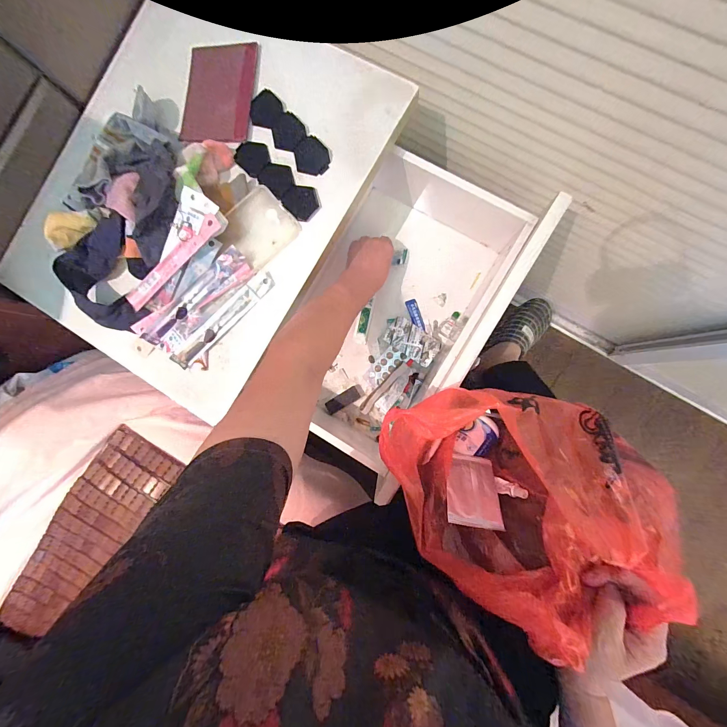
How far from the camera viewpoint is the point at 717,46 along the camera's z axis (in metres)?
0.296

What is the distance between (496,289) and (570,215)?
0.866 feet

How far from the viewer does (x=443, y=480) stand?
15.93 inches

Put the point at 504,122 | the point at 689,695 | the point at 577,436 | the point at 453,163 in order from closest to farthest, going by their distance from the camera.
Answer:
the point at 577,436, the point at 504,122, the point at 453,163, the point at 689,695

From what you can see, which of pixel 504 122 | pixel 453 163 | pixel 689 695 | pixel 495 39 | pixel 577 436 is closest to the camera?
pixel 577 436

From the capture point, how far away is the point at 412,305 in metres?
0.597

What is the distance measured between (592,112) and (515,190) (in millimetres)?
194

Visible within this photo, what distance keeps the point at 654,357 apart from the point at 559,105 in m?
0.742

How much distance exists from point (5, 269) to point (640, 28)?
2.943ft

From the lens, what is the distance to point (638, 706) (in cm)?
54.3

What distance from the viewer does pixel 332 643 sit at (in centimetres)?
19.4

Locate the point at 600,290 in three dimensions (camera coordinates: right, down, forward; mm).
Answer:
(563, -173, 740)

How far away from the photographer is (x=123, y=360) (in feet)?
1.518

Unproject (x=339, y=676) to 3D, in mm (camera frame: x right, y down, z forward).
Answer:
(-14, 186, 185)

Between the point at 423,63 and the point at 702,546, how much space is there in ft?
4.616

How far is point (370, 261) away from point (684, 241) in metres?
0.489

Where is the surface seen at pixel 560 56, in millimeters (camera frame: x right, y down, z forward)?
(242, -377, 382)

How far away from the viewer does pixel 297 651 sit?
0.547ft

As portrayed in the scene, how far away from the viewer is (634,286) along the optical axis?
659 millimetres

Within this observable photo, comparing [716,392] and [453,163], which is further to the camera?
[716,392]

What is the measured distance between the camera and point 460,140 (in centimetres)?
55.9

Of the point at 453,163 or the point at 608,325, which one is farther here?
the point at 608,325

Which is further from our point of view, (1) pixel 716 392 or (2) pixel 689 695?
(2) pixel 689 695
